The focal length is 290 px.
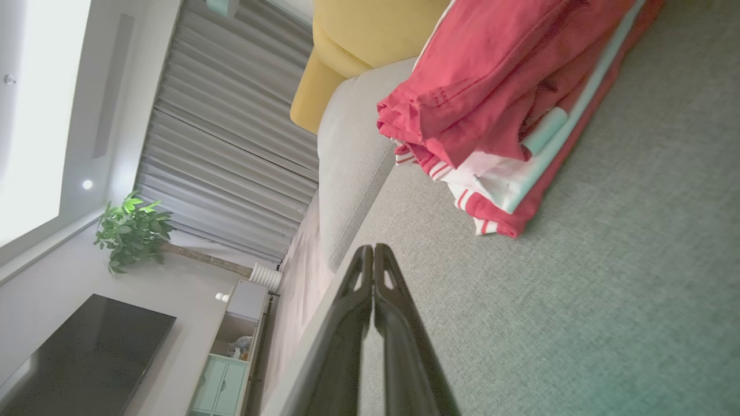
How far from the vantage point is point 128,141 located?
3203 millimetres

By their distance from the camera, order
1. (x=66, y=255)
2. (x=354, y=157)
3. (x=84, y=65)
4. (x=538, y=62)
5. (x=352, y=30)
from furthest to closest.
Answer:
(x=66, y=255)
(x=84, y=65)
(x=352, y=30)
(x=354, y=157)
(x=538, y=62)

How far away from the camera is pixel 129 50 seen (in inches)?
111.26

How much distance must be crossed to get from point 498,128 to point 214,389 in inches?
98.87

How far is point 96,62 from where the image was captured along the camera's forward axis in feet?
7.98

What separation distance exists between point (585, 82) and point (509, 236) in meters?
0.09

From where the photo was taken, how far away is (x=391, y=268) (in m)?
0.10

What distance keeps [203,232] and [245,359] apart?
2097 mm

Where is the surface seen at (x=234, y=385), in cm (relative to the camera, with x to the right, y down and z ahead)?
(-101.9, 115.7, 210.8)

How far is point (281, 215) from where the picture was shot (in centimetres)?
390.6

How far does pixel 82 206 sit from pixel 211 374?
2676 mm

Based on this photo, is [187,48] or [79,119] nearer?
[79,119]

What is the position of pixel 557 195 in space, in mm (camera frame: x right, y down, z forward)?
(98, -19, 148)

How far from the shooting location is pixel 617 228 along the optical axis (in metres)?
0.12

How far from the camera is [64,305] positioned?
2.27 metres

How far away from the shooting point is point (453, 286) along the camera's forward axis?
187 millimetres

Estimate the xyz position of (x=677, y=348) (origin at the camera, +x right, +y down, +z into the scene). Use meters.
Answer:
(0.104, 0.040, 0.091)

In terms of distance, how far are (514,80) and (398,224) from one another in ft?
0.57

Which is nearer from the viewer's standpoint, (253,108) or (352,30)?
(352,30)

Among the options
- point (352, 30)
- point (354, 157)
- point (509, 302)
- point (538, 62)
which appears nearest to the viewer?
point (538, 62)

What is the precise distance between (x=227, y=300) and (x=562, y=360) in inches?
121.63

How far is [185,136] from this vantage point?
3.31 meters

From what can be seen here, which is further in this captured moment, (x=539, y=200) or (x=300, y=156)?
(x=300, y=156)
